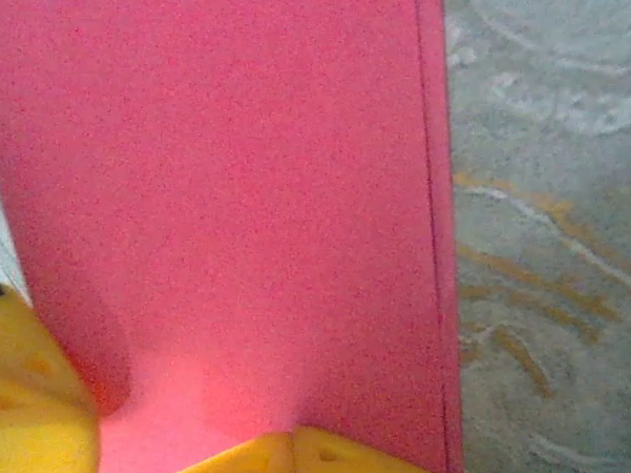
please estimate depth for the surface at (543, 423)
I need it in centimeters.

6.1

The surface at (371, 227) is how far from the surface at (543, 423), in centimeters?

2.9

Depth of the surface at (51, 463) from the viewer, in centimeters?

8.4

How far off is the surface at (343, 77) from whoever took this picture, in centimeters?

6.3

